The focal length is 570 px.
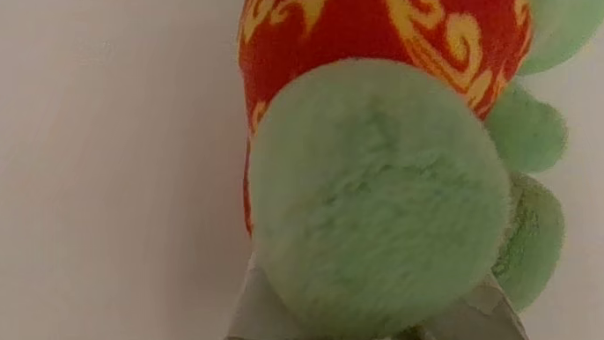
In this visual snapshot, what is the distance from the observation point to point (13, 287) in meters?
0.183

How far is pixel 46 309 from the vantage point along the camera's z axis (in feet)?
0.610

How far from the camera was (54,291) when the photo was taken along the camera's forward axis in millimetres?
185

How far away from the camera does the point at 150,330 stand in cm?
18.1
